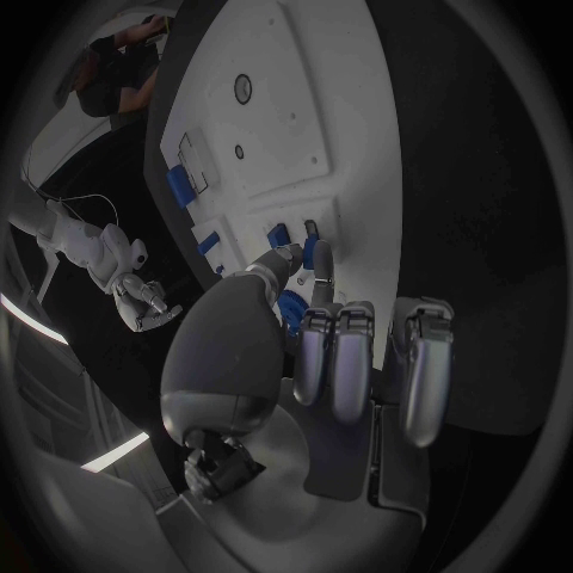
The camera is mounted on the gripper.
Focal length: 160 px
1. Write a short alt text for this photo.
A fisheye view of a grey robotic hand reaching towards a white panel, with another robotic hand and a person in the background.
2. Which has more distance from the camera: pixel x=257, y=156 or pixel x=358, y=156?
Pixel x=257, y=156.
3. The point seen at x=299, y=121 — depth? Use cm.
Approx. 9.3 cm.
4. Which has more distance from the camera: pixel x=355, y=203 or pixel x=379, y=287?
Pixel x=379, y=287.
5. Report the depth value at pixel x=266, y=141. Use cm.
Approx. 11.6 cm.
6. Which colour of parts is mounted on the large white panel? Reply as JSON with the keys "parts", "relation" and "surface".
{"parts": "blue parts", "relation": "on", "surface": "large white panel"}
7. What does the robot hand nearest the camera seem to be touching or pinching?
A small blue part
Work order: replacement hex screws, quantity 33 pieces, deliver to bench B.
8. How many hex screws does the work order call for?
The work order calls for 33 hex screws.
